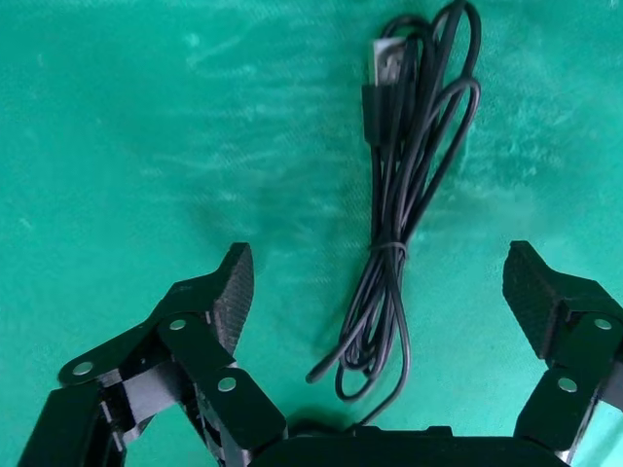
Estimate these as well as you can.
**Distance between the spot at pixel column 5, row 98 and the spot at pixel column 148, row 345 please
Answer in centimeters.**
9.6 cm

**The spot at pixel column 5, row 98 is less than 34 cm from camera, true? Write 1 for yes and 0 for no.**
1

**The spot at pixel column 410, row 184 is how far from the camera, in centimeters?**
14.8 cm

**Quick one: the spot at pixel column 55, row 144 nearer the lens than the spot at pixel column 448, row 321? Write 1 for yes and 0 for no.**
1

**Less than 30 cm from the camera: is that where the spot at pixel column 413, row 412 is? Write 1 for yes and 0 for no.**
1

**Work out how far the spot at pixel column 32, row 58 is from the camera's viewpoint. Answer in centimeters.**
13.7 cm

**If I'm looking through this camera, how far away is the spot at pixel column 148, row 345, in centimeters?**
10.6 cm

